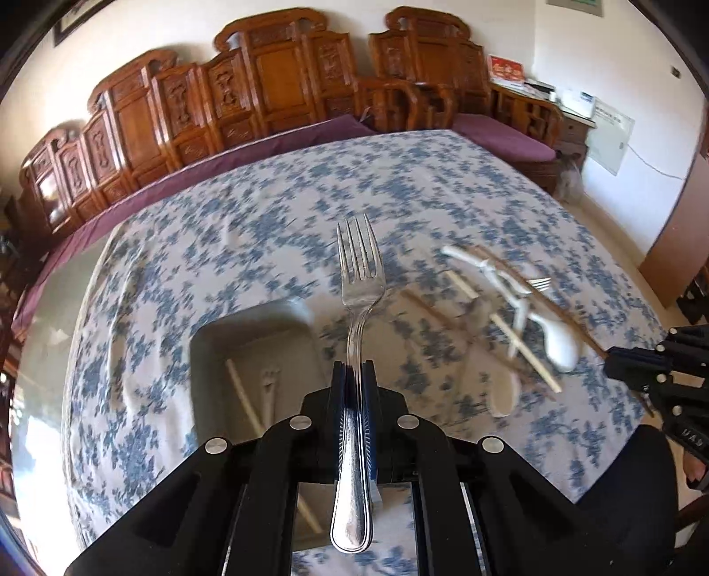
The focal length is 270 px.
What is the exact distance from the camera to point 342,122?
1004 mm

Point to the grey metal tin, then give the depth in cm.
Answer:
(208,337), 23.7 cm

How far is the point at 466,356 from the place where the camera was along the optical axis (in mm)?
256

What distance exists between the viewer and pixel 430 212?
1.316 feet

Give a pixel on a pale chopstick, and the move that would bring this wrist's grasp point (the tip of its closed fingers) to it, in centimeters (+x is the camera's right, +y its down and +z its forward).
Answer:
(242, 398), offset (-11.0, 6.1, 10.9)

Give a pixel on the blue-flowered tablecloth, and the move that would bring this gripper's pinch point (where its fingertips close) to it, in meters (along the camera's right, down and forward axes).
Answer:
(265, 213), offset (-0.149, -0.184, 0.297)

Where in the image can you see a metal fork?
(358, 284)

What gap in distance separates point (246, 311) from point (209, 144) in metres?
1.160

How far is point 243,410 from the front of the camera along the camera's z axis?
234 millimetres

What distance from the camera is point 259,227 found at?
1.330 feet

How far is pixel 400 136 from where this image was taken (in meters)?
0.618

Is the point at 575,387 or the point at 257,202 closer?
the point at 575,387

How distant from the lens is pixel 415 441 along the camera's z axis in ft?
0.231

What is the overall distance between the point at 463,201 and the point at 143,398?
556 mm

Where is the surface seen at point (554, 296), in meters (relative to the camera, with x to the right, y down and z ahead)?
(0.265, -0.006, 0.290)

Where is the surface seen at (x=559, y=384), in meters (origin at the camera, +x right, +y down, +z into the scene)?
(0.222, 0.090, 0.223)

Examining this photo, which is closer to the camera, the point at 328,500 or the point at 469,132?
the point at 328,500

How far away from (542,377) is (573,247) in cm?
26.7

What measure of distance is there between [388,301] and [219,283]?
226 mm

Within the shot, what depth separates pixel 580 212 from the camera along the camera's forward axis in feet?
4.051
